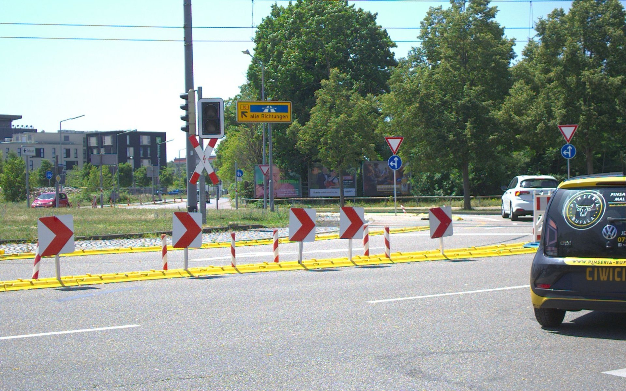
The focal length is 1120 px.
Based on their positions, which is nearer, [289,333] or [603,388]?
[603,388]

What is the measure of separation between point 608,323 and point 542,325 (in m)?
0.67

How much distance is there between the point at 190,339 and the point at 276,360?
4.48ft

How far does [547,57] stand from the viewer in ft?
200

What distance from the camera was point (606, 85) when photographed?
2165 inches

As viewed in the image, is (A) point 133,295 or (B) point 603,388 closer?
(B) point 603,388

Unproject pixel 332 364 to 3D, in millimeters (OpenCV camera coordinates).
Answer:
(168, 1366, 8865)

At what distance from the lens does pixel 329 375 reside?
846 cm

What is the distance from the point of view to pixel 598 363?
8.90 metres

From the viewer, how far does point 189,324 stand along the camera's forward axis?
1108cm

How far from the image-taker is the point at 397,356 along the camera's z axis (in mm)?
9291

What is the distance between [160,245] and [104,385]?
534 inches

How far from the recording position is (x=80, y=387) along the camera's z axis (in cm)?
798

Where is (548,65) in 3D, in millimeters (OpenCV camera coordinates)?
(12913, -6837, 60736)

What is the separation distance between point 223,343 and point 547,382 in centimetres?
308

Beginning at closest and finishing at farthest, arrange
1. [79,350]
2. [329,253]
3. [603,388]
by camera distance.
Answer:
[603,388], [79,350], [329,253]

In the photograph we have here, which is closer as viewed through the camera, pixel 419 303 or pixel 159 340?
pixel 159 340

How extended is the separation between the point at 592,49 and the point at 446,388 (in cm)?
5090

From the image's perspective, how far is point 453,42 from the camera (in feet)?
210

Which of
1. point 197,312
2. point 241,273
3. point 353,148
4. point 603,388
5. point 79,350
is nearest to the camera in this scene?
point 603,388

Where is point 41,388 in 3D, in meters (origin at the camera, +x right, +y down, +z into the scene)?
(-1.94, 1.41, 8.06)

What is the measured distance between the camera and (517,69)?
6229cm

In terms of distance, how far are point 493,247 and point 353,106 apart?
49.3 m
